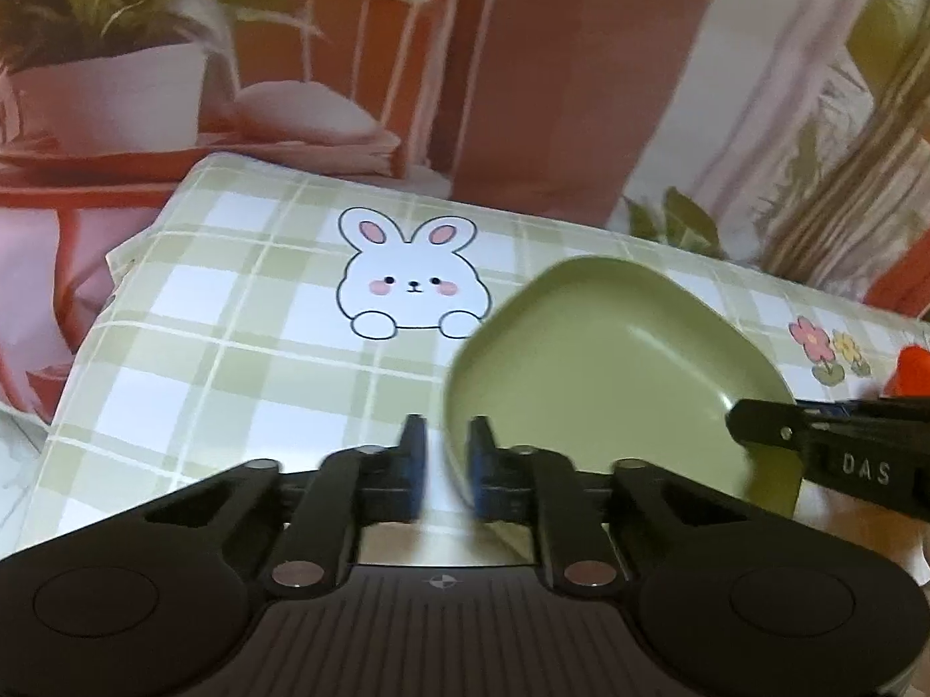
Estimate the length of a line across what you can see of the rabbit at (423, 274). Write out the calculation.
True size ≈ 6.3 cm
Edges: (343, 273), (479, 276)
Size in the image = √((479 - 343)² + (276 - 273)²) = 136 px
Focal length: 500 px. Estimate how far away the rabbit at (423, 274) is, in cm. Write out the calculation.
Distance = focal length × true size / size in the image = 500 × 6.3 / 136 = 23.2 cm
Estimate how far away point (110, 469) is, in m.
0.14
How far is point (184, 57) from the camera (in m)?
0.22
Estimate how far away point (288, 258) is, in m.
0.23
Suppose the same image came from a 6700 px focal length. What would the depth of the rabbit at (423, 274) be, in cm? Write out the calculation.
Distance = focal length × true size / size in the image = 6700 × 6.3 / 136 = 310.4 cm
